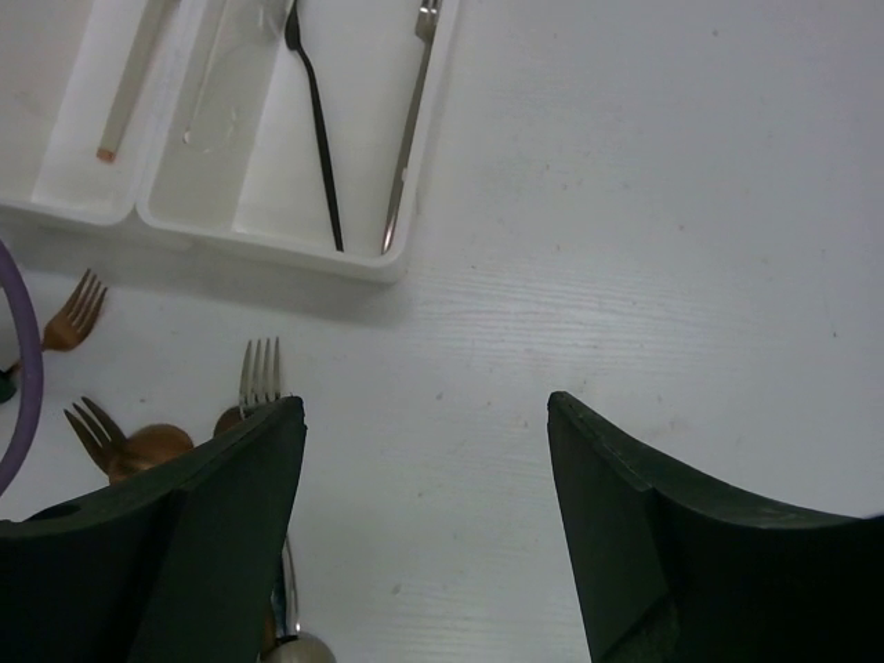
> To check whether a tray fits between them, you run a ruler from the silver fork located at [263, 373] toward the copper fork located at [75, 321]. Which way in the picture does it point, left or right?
left
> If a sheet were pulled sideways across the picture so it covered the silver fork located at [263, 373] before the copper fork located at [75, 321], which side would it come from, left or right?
right
